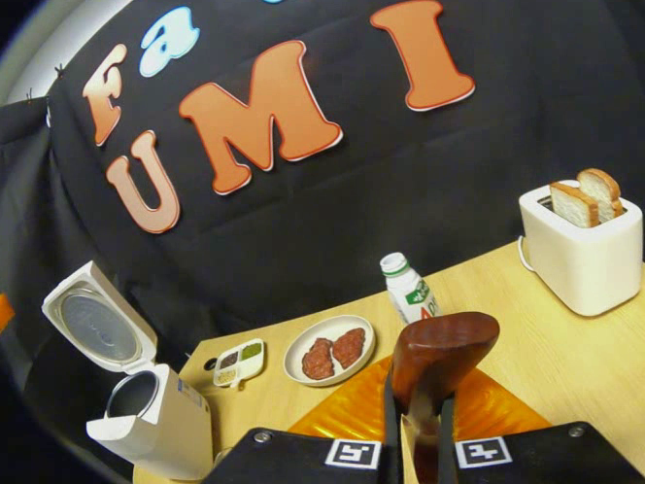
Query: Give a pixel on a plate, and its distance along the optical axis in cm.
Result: (329, 348), 58.4 cm
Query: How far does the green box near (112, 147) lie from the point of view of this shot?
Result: green box not visible
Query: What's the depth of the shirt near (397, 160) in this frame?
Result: shirt not visible
